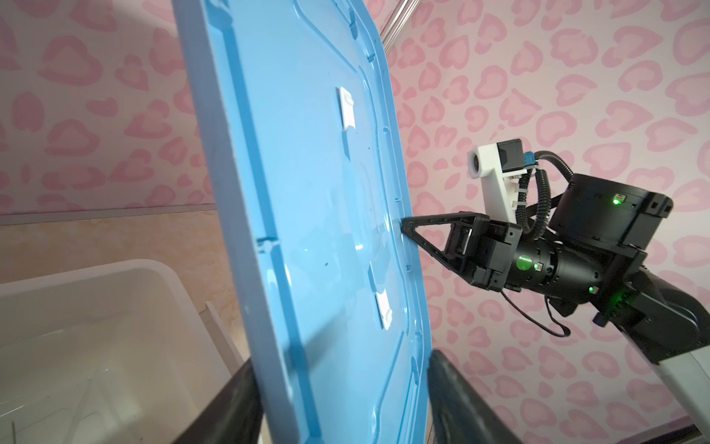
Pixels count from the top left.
<question>Could you figure out which of the point at 575,256 and the point at 352,299 is farther away?
A) the point at 352,299
B) the point at 575,256</question>
<answer>B) the point at 575,256</answer>
<question>whats closer to the camera the point at 496,300 or the point at 249,369
A) the point at 249,369
B) the point at 496,300</question>
<answer>A) the point at 249,369</answer>
<question>how far is the point at 352,299 from the point at 378,261 in real life
A) 0.03 metres
B) 0.07 metres</question>
<answer>B) 0.07 metres</answer>
<question>Can you estimate how far the point at 496,300 is from the point at 411,403?
A) 0.53 metres
B) 0.12 metres
C) 0.25 metres</question>
<answer>A) 0.53 metres</answer>
<question>farther from camera: the point at 280,189 than the point at 411,403?
A) No
B) Yes</question>
<answer>A) No</answer>
<question>Give me the range from the camera to the point at 378,261.
A) 0.10 metres
B) 0.44 metres
C) 0.21 metres</question>
<answer>C) 0.21 metres</answer>
<question>What is the distance between the point at 280,189 and the point at 575,256, measured point to point?
A) 0.54 metres
B) 0.32 metres</question>
<answer>B) 0.32 metres</answer>
